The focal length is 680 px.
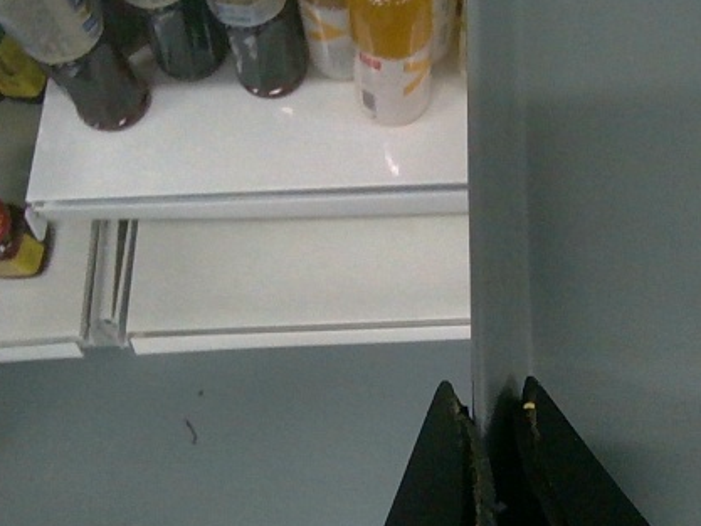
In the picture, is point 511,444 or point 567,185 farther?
point 567,185

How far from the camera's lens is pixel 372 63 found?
1.694ft

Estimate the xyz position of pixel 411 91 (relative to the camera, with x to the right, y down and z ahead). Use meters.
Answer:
(0.050, -0.139, 0.541)

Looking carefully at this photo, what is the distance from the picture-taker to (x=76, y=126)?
630 millimetres

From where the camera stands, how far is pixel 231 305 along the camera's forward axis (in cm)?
83.5

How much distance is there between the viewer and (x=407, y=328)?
31.95 inches

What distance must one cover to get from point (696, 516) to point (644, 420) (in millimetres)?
17

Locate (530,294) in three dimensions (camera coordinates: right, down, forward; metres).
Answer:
(0.031, 0.005, 0.115)

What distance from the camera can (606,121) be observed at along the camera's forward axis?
110 mm

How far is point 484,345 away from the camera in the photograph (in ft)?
0.31

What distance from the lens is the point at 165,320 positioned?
0.84 meters

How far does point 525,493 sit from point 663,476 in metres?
0.04

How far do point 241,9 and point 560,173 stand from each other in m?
0.45

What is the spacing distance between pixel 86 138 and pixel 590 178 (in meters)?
0.59

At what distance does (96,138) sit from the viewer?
0.62 m

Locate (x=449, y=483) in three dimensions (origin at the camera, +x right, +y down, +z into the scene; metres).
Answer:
(0.011, 0.025, 0.075)

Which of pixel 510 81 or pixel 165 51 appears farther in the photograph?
pixel 165 51

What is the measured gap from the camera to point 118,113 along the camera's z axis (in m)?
0.60

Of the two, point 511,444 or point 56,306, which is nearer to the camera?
point 511,444

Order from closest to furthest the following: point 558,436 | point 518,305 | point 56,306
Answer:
point 558,436, point 518,305, point 56,306

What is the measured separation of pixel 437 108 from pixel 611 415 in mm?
512

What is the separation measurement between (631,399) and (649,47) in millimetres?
59

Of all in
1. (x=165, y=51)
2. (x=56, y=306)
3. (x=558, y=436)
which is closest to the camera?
(x=558, y=436)
